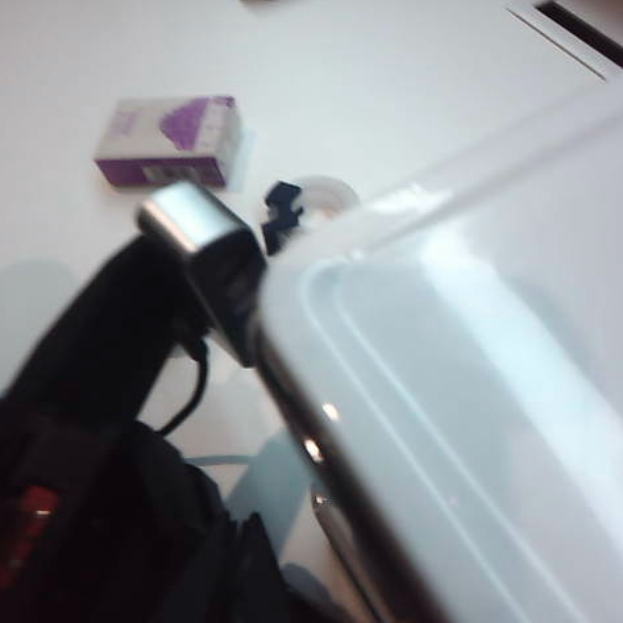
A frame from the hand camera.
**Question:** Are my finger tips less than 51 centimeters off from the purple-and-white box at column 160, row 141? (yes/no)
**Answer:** yes

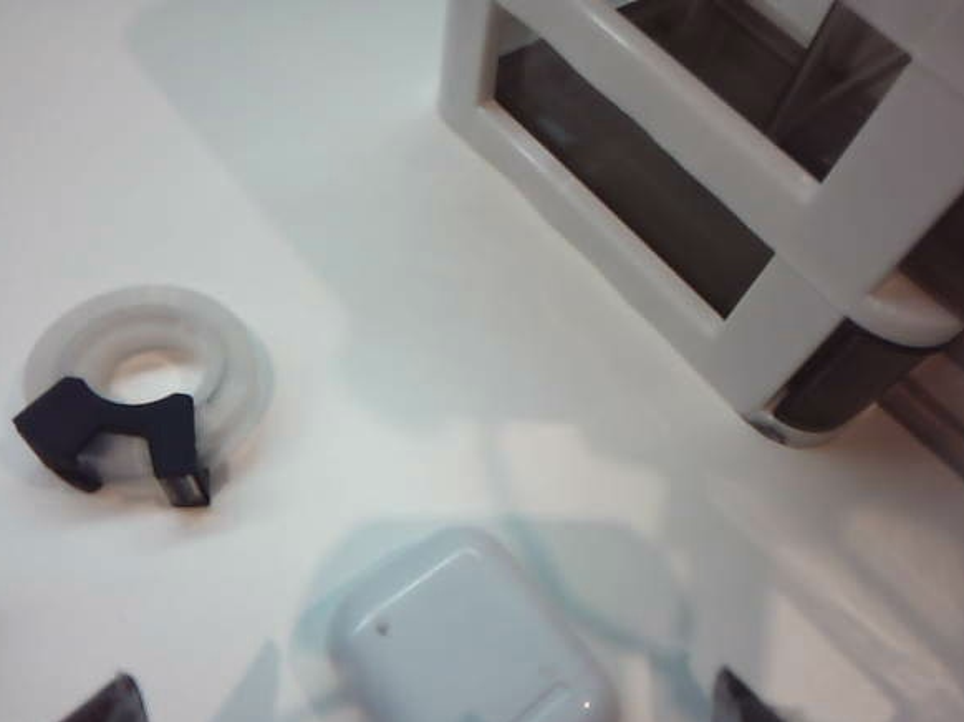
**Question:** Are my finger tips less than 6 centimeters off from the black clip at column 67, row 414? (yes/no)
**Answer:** no

